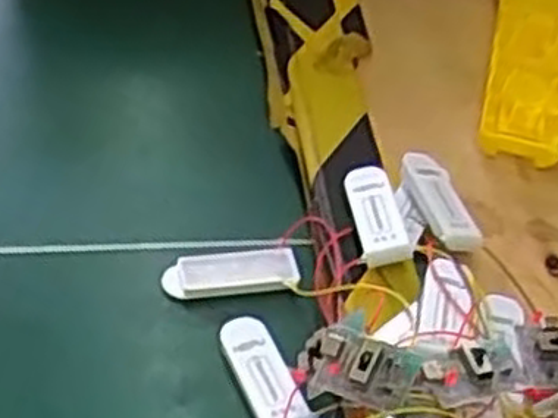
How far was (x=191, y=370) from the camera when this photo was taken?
427mm

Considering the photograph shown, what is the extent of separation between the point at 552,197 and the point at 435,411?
164 mm

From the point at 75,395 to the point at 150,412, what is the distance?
1.23 inches

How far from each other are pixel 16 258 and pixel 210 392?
0.11 meters

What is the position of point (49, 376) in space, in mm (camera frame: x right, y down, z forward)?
(-93, 68, 420)

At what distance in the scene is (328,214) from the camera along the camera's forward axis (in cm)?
47.1

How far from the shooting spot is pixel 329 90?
0.54 metres

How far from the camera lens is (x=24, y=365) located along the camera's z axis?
16.57 inches

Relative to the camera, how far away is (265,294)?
450 millimetres

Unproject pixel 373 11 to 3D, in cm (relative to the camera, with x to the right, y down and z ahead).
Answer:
(5.6, -11.5, 62.2)

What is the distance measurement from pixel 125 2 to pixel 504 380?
341 millimetres

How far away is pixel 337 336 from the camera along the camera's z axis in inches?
15.38

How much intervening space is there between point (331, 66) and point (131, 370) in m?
0.20

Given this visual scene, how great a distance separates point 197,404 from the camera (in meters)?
0.41

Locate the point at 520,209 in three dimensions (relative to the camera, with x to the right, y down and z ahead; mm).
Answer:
(112, 0, 482)

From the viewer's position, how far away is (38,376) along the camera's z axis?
0.42 m

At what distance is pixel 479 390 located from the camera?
37.0 cm
